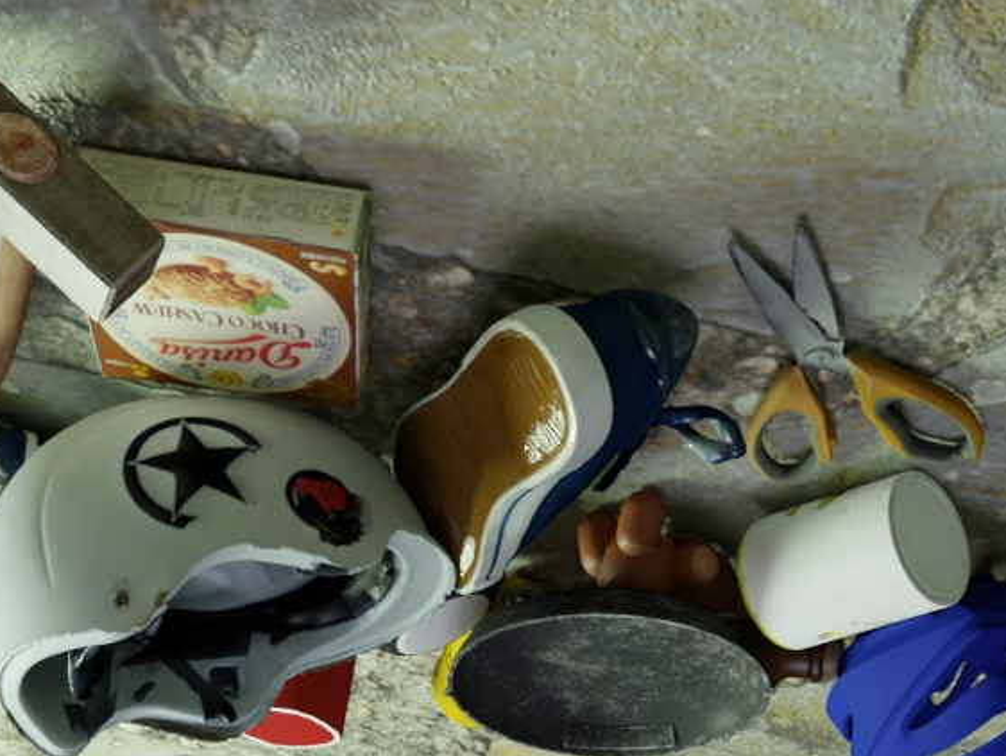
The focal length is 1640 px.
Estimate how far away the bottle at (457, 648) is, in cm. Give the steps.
Opposite edges: (513, 577), (456, 724)
Real size across the view ~ 11.1 cm
Apparent size = sqrt((513 - 456)**2 + (724 - 577)**2) = 158 px
Depth = focal length * real size / apparent size = 1640 * 11.1 / 158 = 115.2 cm
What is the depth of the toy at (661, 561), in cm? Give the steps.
Opposite edges: (577, 536), (734, 572)
Real size across the view ~ 10.2 cm
Apparent size = sqrt((734 - 577)**2 + (572 - 536)**2) = 161 px
Depth = focal length * real size / apparent size = 1640 * 10.2 / 161 = 103.9 cm
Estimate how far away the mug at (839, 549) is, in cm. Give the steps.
Opposite edges: (742, 599), (963, 527)
Real size across the view ~ 13.5 cm
Apparent size = sqrt((963 - 742)**2 + (599 - 527)**2) = 232 px
Depth = focal length * real size / apparent size = 1640 * 13.5 / 232 = 95.4 cm
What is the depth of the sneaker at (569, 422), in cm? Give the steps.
Opposite edges: (400, 485), (699, 328)
Real size across the view ~ 18.4 cm
Apparent size = sqrt((699 - 400)**2 + (485 - 328)**2) = 338 px
Depth = focal length * real size / apparent size = 1640 * 18.4 / 338 = 89.3 cm
